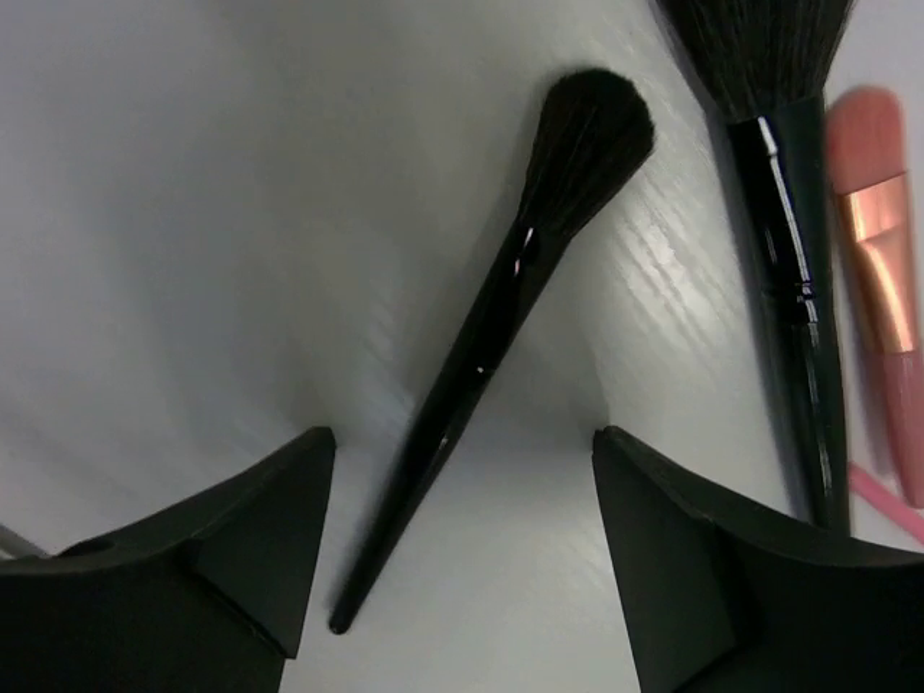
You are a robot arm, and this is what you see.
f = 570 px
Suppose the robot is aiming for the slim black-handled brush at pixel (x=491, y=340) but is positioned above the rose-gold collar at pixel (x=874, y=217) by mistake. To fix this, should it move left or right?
left
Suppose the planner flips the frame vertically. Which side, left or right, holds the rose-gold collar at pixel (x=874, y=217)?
right
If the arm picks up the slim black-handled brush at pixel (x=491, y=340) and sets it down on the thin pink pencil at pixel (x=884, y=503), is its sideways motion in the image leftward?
no
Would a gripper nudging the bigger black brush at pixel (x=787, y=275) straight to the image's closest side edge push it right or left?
right
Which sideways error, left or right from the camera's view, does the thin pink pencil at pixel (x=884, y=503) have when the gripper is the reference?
right
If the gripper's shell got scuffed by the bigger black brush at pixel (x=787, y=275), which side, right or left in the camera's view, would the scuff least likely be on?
left
